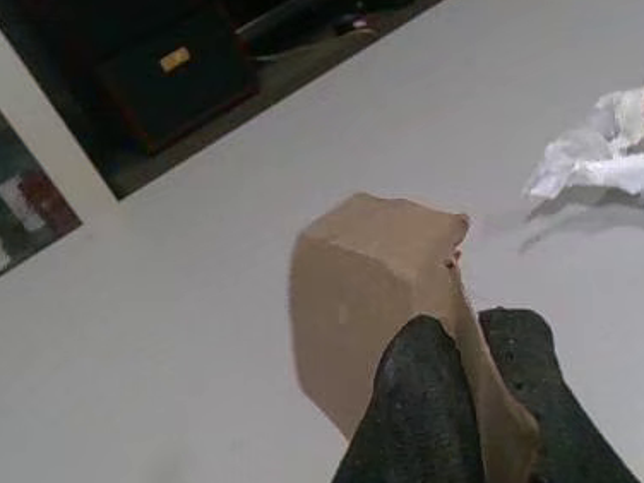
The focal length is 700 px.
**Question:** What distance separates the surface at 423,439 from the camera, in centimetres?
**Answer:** The surface at 423,439 sits about 6.8 cm away.

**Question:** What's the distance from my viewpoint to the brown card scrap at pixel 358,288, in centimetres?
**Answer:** I'd say 13.6 cm.

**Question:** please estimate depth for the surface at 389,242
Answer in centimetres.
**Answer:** It's roughly 13.1 cm from the lens.

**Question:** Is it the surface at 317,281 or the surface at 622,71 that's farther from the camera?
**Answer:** I think the surface at 622,71.

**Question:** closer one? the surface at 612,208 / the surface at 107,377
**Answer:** The surface at 612,208.

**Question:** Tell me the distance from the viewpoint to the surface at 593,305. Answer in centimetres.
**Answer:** That's 26.2 cm.

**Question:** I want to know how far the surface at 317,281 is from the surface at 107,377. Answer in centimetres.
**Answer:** approx 27.1 cm

